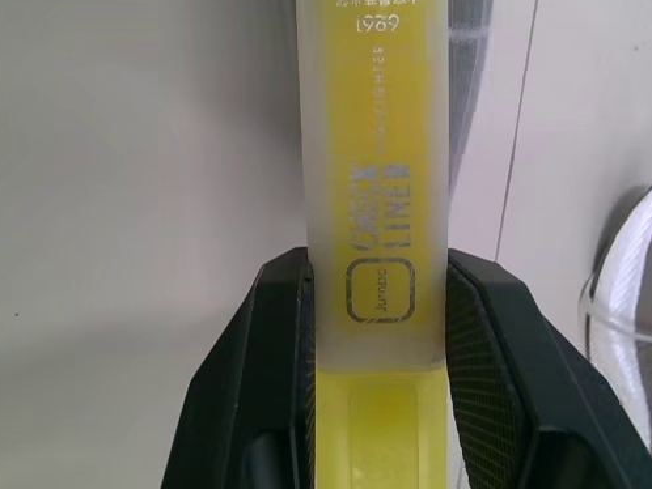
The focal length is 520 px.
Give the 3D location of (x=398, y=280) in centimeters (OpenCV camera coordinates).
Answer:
(1.2, 0.6, 8.8)

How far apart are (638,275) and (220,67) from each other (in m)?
0.30

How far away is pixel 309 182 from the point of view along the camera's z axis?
0.293ft

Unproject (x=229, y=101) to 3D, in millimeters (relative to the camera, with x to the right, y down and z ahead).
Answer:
(-27, -41, 145)

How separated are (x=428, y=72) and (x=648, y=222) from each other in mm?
306

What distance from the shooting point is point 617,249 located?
1.092 ft

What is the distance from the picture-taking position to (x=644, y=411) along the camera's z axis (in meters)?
0.35

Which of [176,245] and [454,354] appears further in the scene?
[176,245]

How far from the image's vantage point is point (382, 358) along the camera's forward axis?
0.302 ft

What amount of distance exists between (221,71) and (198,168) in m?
0.03

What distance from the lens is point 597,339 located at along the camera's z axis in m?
0.35

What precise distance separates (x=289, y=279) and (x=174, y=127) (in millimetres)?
73

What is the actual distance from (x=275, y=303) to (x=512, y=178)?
213 mm

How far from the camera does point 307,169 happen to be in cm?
8.9

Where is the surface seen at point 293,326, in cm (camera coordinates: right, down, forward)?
(-0.4, 1.1, 7.2)

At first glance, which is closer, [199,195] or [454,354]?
[454,354]

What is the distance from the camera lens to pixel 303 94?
87 millimetres

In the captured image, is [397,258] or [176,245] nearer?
[397,258]

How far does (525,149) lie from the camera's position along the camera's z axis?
26.5 cm

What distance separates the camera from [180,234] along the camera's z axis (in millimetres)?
141
